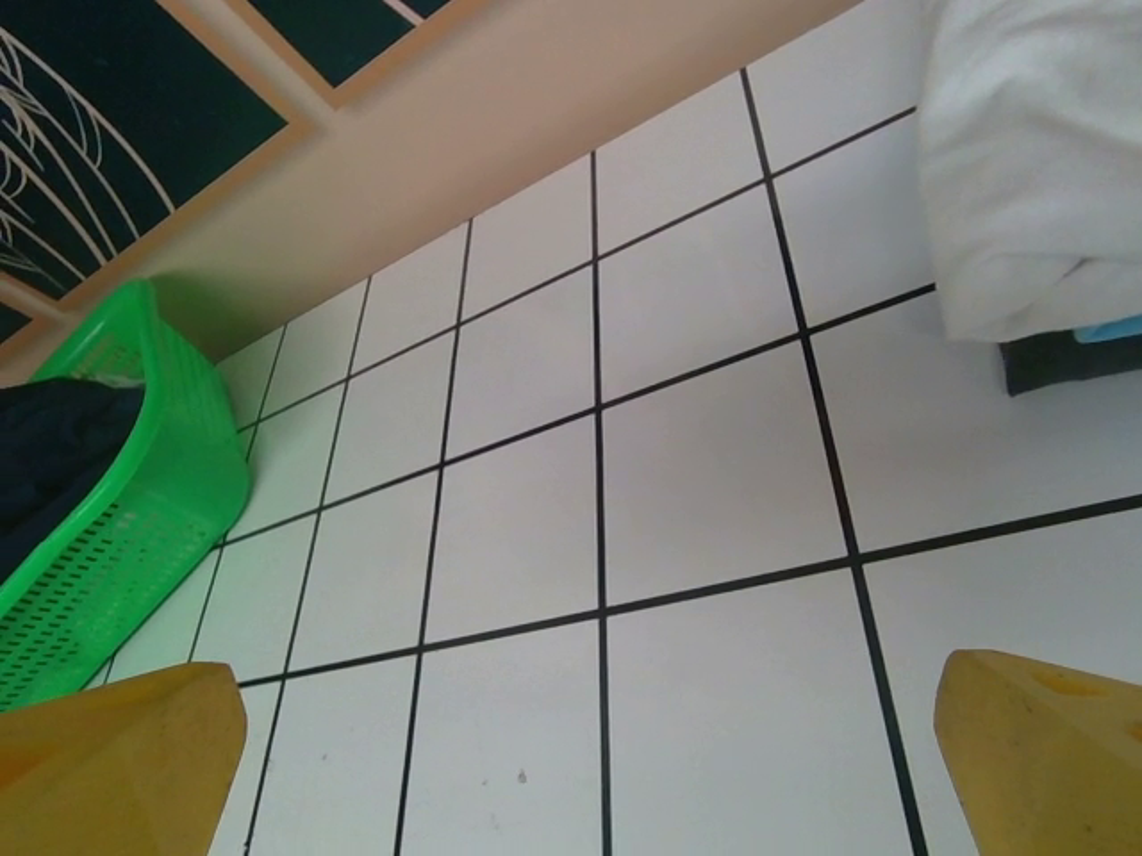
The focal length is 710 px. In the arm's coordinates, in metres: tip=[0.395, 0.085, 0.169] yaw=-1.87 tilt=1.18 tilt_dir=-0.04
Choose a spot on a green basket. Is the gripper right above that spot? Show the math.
Green basket: pixel (172, 491)
Spot straight below the gripper: (883, 830)
Offset right in the image: about -0.351 m
Offset up in the image: about 0.204 m
Image right, in the arm's axes = (cos(yaw), sin(yaw)) = (cos(-1.87), sin(-1.87)) = (-0.295, -0.956)
Image up, in the arm's axes = (-sin(yaw), cos(yaw)) = (0.956, -0.295)
Move = offset right * image right + offset up * image up = -0.351 * (-0.295, -0.956) + 0.204 * (0.956, -0.295) = (0.299, 0.275) m
New position = tip + move = (0.395, 0.085) + (0.299, 0.275) = (0.694, 0.360) m
Distance to move = sqrt(0.299^2 + 0.275^2) = 0.406 m
Lined up (within 0.02 m)? 0.406 >= 0.02, so no
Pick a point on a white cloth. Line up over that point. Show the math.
White cloth: pixel (1032, 90)
Spot straight below the gripper: (883, 830)
Offset right in the image: about 0.103 m
Offset up in the image: about 0.156 m
Image right, in the arm's axes = (cos(yaw), sin(yaw)) = (cos(-1.87), sin(-1.87)) = (-0.295, -0.956)
Image up, in the arm's axes = (-sin(yaw), cos(yaw)) = (0.956, -0.295)
Move = offset right * image right + offset up * image up = 0.103 * (-0.295, -0.956) + 0.156 * (0.956, -0.295) = (0.119, -0.144) m
New position = tip + move = (0.395, 0.085) + (0.119, -0.144) = (0.514, -0.059) m
Distance to move = sqrt(0.119^2 + (-0.144)^2) = 0.187 m
Lined up to begin with (within 0.02 m)? 0.187 >= 0.02, so no
